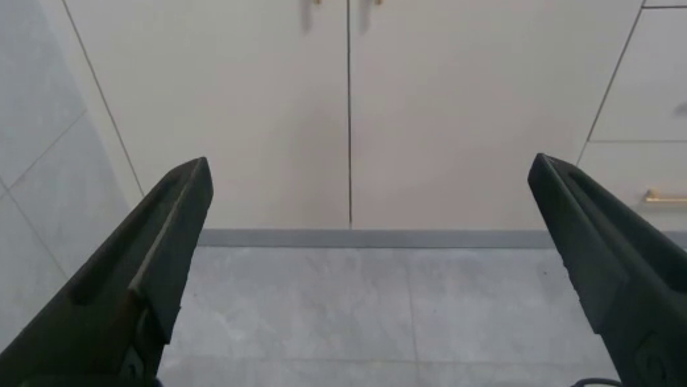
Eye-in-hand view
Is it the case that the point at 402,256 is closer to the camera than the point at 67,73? No
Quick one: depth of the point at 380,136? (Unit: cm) Approx. 77.8 centimetres
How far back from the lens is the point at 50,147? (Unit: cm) Approx. 64.1 centimetres
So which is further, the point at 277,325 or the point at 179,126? The point at 277,325
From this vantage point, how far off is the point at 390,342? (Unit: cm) Approx. 86.4 centimetres
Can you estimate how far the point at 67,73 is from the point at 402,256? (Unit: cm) Approx. 76.1 centimetres
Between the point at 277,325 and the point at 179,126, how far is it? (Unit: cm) Approx. 44.6 centimetres
